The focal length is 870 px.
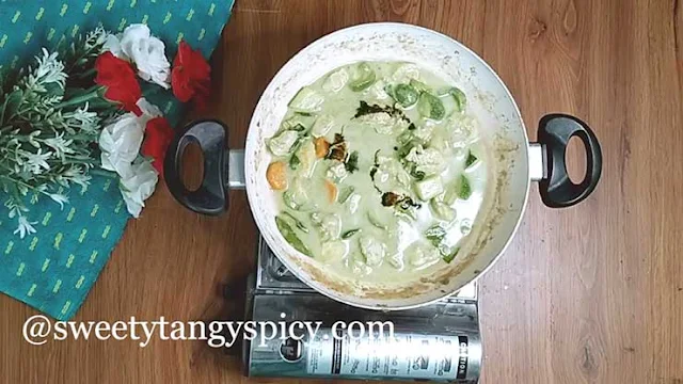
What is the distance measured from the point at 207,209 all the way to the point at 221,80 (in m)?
0.24

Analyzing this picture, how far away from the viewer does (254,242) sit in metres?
0.93

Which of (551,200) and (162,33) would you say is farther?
(162,33)

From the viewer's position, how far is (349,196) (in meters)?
0.83

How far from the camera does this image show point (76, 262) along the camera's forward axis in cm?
93

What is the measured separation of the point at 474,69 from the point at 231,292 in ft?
1.13

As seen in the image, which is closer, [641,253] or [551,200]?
[551,200]

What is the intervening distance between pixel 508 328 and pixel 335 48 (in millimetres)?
352

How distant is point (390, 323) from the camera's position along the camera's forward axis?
863 millimetres

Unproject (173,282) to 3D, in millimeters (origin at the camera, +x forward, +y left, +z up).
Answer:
(925, 180, -96)

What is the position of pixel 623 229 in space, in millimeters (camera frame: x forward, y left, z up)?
(950, -310, -42)

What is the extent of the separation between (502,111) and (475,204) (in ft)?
0.31

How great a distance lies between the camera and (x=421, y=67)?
0.87m

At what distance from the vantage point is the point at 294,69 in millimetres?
833

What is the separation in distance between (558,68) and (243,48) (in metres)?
0.35

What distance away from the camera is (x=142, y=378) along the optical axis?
92 centimetres

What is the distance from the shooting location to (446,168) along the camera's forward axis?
0.85 m

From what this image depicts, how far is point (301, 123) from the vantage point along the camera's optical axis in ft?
2.78

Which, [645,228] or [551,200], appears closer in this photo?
[551,200]

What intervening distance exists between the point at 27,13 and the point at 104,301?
330 mm

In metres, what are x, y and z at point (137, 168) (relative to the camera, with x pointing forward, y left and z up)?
(0.90, 0.21, 0.02)
